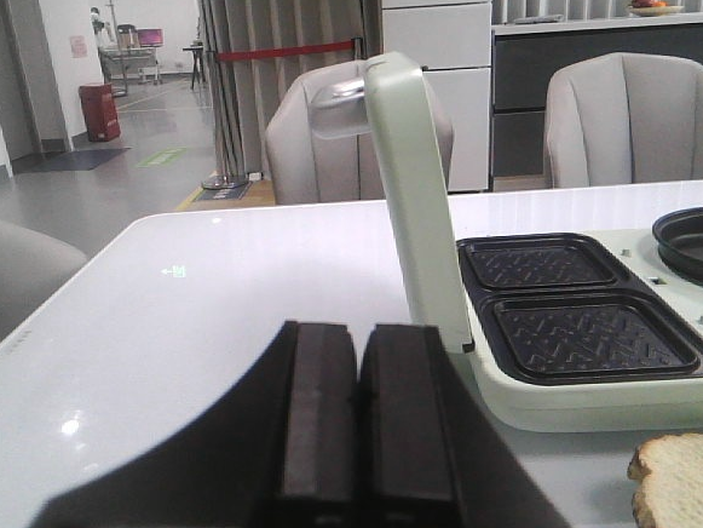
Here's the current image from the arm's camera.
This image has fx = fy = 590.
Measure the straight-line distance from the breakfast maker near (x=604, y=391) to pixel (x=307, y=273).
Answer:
394 millimeters
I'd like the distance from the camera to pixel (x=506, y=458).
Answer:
81 millimeters
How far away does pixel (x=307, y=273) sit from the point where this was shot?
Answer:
687 millimeters
